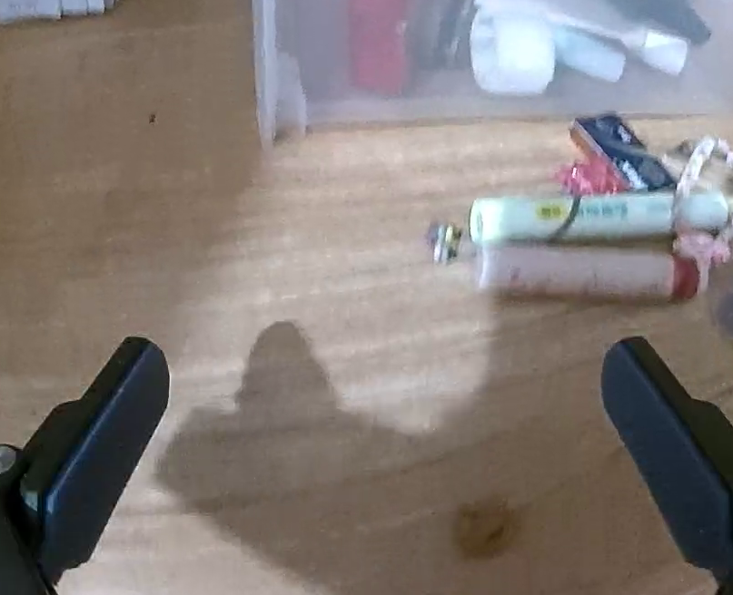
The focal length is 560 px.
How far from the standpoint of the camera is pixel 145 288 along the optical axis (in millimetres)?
165

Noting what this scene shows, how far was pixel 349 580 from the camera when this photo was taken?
127 mm

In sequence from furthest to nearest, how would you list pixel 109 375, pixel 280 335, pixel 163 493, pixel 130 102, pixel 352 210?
pixel 130 102 > pixel 352 210 > pixel 280 335 > pixel 163 493 > pixel 109 375

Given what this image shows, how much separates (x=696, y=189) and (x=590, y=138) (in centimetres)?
5.0

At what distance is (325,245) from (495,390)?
71 millimetres

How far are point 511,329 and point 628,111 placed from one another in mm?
133

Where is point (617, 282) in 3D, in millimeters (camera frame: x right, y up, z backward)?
(80, 2, -167)

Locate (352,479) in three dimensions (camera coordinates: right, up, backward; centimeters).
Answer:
(-0.4, -4.8, -14.2)

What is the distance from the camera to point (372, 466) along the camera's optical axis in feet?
0.47

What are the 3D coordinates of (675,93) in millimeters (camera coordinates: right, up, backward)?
(146, 90, -220)

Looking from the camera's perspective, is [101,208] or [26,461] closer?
[26,461]

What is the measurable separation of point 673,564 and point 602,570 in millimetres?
23

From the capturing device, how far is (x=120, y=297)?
0.534 feet

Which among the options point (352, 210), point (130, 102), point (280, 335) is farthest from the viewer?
point (130, 102)

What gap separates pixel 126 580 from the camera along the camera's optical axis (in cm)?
12.0

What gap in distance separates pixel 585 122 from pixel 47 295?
21.8cm

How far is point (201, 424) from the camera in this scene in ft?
0.48

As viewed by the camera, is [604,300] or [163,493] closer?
[163,493]

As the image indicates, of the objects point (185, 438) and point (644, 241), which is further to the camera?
point (644, 241)

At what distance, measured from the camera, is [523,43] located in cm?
18.2

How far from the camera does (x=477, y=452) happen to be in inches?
5.82

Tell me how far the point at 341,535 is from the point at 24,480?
8.4 centimetres

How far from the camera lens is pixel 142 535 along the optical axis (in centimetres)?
12.7
